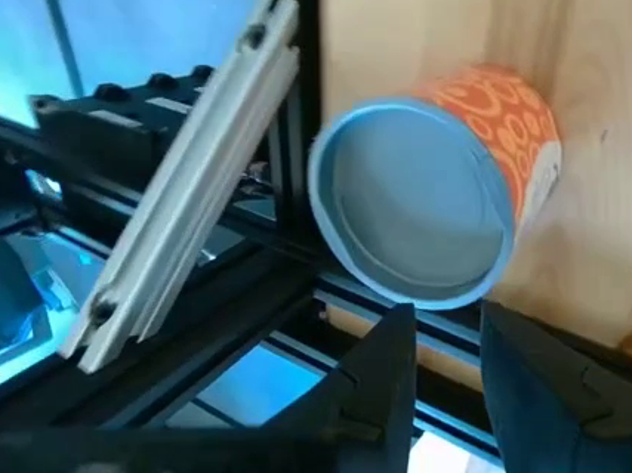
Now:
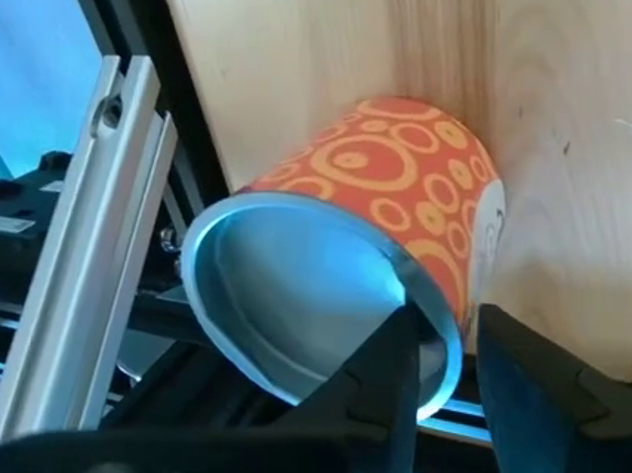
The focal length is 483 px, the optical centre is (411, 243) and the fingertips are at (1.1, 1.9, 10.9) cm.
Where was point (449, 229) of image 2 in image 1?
[518, 154]
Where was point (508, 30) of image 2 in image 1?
[580, 34]
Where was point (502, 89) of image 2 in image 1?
[565, 79]
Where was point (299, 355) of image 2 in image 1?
[376, 251]
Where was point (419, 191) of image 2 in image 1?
[501, 121]
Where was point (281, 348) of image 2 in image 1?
[363, 241]
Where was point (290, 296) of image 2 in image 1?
[387, 195]
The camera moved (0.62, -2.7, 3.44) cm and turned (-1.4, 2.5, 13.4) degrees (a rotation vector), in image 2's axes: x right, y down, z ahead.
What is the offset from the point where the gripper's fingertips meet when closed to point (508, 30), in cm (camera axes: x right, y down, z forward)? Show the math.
Match in image 1: (580, 34)
Lens distortion: small
Corrected for the turn = (580, 34) rotated by (1.4, -2.5, -13.4) degrees = (505, -9)
Disparity in y = -9 − 30 = -39 px
Pixels from centre = -9 − 243 = -252 px
Depth = (focal length × move down − pixels from centre × move ahead) ÷ disparity = (483 × (-2.7) − (-252) × 3.44) ÷ (-39) = (-1304.1 − (-866.88)) ÷ (-39) = -437.22 ÷ (-39) = 11.2 cm
Right of the camera = (x − centre x) × depth ÷ focal length = (508 − 411) × 11.2 ÷ 483 = 2.2 cm
Down from the camera = (y − centre y) × depth ÷ focal length = (30 − 243) × 11.2 ÷ 483 = -4.9 cm
From the fingertips = (right, down, depth) − fingertips = (2.2, -4.9, 11.2) − (1.1, 1.9, 10.9) = (1.1, -6.8, 0.3) cm
Between the fingers? no
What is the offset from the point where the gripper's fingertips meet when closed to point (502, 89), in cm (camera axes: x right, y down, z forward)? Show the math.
Match in image 1: (565, 79)
Lens distortion: small
Corrected for the turn = (565, 79) rotated by (1.4, -2.5, -13.4) degrees = (500, 39)
Disparity in y = 39 − 89 = -50 px
Pixels from centre = 39 − 243 = -204 px
Depth = (focal length × move down − pixels from centre × move ahead) ÷ disparity = (483 × (-2.7) − (-204) × 3.44) ÷ (-50) = (-1304.1 − (-701.76)) ÷ (-50) = -602.34 ÷ (-50) = 12.0 cm
Right of the camera = (x − centre x) × depth ÷ focal length = (502 − 411) × 12.0 ÷ 483 = 2.3 cm
Down from the camera = (y − centre y) × depth ÷ focal length = (89 − 243) × 12.0 ÷ 483 = -3.8 cm
From the fingertips = (right, down, depth) − fingertips = (2.3, -3.8, 12.0) − (1.1, 1.9, 10.9) = (1.2, -5.7, 1.1) cm
Between the fingers? no
